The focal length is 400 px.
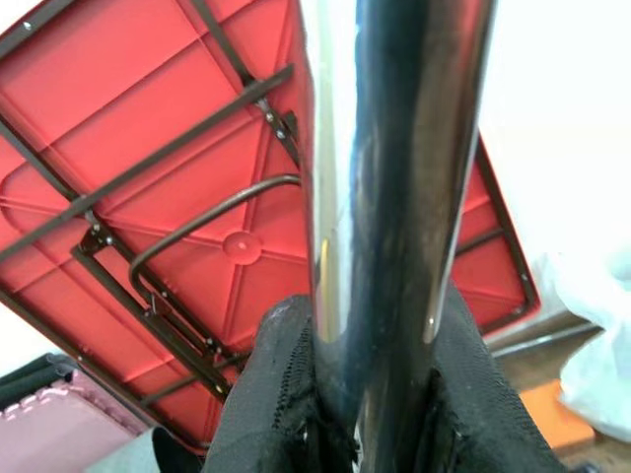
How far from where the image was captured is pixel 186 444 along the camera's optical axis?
0.972 meters

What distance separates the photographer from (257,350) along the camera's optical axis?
0.072 m

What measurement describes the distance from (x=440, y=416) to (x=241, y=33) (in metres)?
0.590

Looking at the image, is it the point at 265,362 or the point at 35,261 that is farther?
the point at 35,261

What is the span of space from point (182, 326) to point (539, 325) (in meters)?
0.797

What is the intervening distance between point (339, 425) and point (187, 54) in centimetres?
60.0

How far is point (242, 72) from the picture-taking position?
1.883ft

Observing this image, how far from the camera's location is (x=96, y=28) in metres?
0.540

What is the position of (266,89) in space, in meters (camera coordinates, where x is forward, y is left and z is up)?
(0.586, 0.072, 0.210)

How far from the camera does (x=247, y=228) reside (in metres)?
0.698

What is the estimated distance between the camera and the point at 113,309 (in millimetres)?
784

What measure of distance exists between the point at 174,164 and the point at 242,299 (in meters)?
0.286

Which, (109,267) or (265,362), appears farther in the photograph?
(109,267)

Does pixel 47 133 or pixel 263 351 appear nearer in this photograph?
pixel 263 351

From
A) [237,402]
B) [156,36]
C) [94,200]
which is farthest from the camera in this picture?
[94,200]

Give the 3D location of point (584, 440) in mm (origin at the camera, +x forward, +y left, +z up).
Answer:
(758, -507, -393)

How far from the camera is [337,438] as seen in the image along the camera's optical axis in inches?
2.55

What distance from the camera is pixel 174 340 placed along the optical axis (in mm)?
733

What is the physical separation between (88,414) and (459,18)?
109.6 centimetres

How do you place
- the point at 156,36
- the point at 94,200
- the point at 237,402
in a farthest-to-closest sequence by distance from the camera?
the point at 94,200 → the point at 156,36 → the point at 237,402

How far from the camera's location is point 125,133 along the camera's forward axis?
614 mm

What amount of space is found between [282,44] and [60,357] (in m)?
0.846

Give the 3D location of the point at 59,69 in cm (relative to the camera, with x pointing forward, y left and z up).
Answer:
(56.4, 36.1, 23.0)
